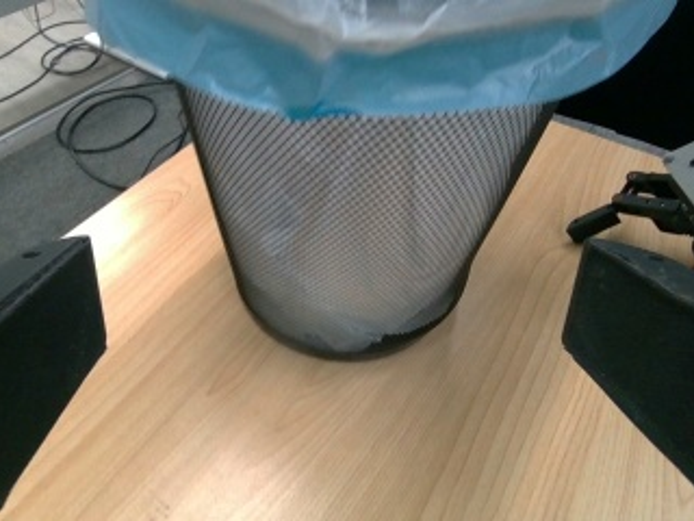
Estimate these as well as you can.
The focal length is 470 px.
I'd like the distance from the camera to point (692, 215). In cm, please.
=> 35.4 centimeters
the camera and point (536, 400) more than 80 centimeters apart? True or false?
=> false
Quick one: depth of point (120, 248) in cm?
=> 40.7 centimeters
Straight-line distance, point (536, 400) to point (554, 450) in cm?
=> 3.5 centimeters
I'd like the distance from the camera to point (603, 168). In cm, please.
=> 51.7 centimeters
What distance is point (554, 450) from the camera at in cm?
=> 32.8 centimeters
